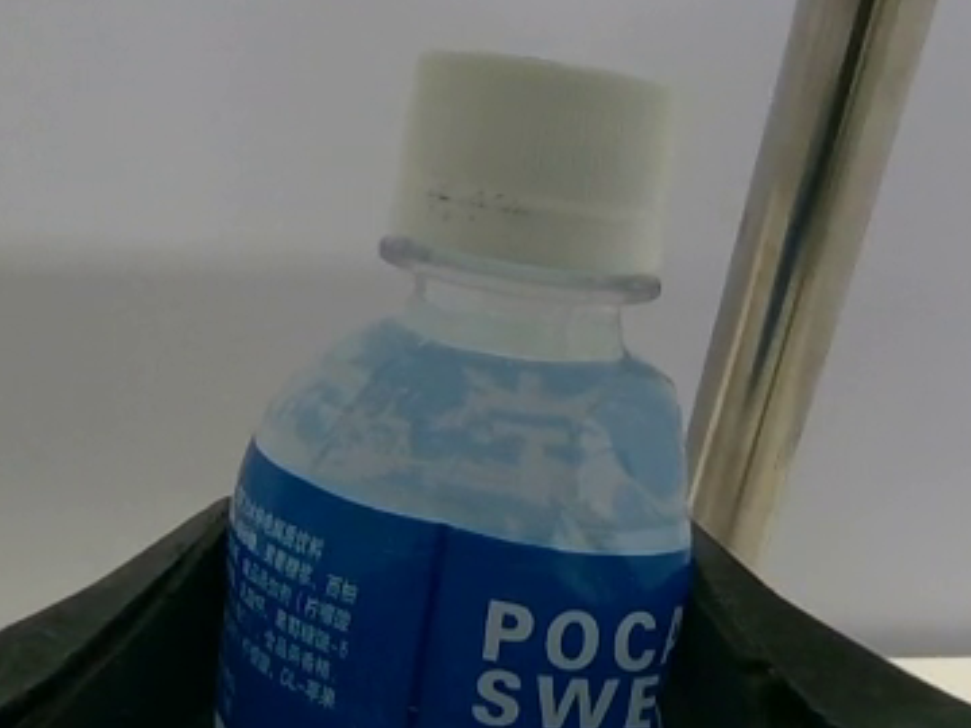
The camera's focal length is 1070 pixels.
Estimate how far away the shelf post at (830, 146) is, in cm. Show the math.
Actual span ≈ 2.3 cm
Endpoints: (766, 126), (885, 163)
Span in the image = √((885 - 766)² + (163 - 126)²) = 125 px
Distance = focal length × actual span / span in the image = 1070 × 2.3 / 125 = 19.7 cm
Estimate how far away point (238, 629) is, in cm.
12.0
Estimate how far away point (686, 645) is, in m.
0.110
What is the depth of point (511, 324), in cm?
12.3
